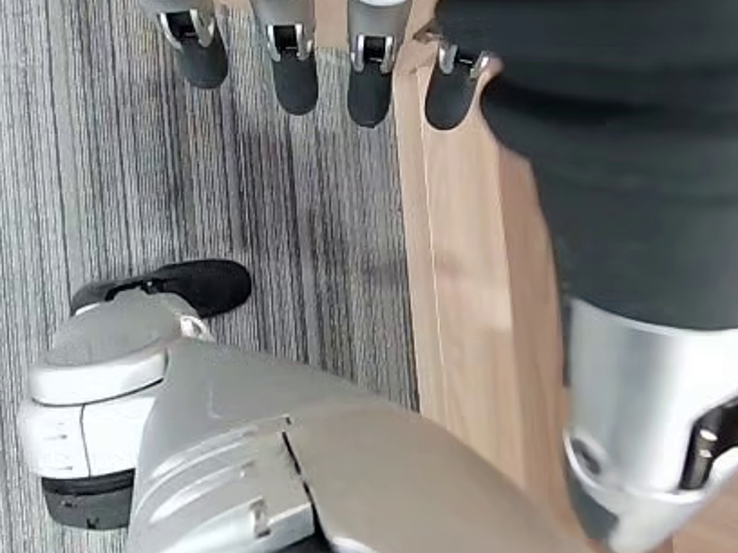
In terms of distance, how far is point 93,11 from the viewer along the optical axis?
578 millimetres

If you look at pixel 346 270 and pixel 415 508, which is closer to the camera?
pixel 415 508

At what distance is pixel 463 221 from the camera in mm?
690

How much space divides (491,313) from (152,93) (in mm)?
473

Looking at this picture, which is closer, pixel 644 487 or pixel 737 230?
pixel 737 230

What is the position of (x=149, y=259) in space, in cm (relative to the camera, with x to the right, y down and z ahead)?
(-24.2, -1.9, 60.4)

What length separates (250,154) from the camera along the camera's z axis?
25.52 inches

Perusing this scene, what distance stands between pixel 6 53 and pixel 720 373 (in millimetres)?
675

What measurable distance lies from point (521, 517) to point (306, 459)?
0.049 m

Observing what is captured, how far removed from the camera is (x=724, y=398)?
0.075 metres

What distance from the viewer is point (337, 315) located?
2.284 feet

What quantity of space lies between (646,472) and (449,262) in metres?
0.604

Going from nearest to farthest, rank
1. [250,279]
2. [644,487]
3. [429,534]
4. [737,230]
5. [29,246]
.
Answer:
[737,230]
[644,487]
[429,534]
[29,246]
[250,279]

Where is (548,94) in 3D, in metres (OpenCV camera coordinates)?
(0.020, -0.020, 0.064)

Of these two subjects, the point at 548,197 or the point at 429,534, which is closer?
the point at 548,197

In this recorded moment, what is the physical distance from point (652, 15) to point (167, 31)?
13.5cm

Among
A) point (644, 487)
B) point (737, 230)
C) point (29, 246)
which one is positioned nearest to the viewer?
point (737, 230)

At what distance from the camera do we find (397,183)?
28.62 inches

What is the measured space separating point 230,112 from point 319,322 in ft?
0.887

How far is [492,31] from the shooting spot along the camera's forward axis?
63 millimetres

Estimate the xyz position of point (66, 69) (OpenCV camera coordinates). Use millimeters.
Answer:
(-321, -219, 569)

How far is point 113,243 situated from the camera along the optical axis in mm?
589

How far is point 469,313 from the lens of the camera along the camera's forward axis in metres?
0.697
